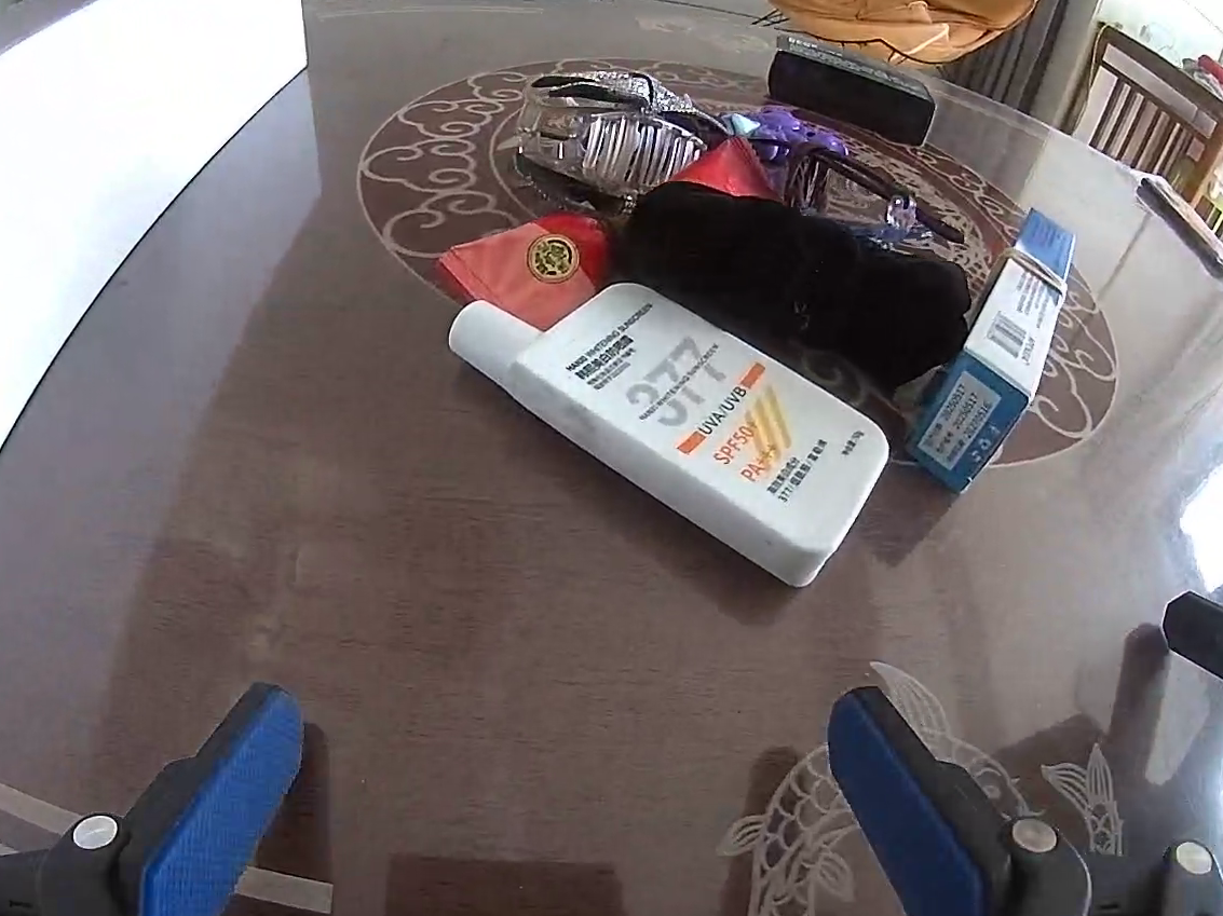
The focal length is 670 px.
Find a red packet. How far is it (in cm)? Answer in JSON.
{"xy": [542, 267], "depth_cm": 17.0}
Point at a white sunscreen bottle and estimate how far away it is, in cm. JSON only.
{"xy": [716, 427], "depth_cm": 14.7}
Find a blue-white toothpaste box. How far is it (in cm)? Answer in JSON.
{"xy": [986, 388], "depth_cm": 13.6}
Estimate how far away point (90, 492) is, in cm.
14.2
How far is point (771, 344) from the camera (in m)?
0.170
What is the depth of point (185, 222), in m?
0.214
